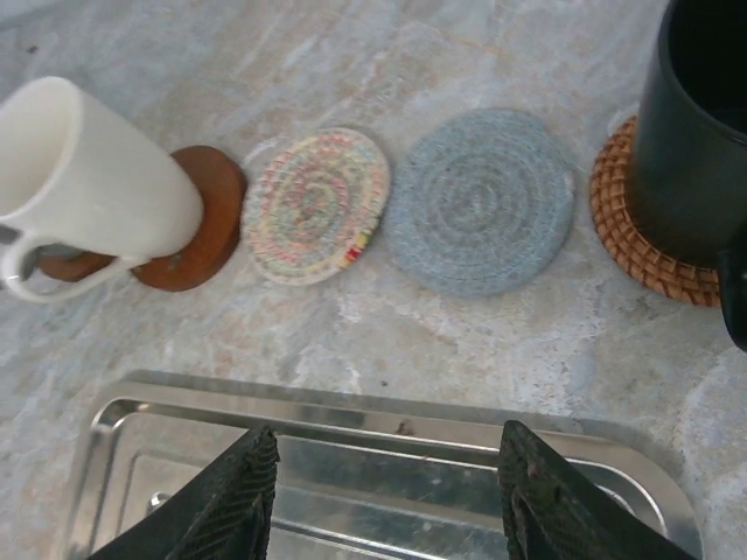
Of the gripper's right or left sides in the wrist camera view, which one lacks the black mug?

left

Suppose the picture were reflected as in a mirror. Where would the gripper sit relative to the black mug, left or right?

right

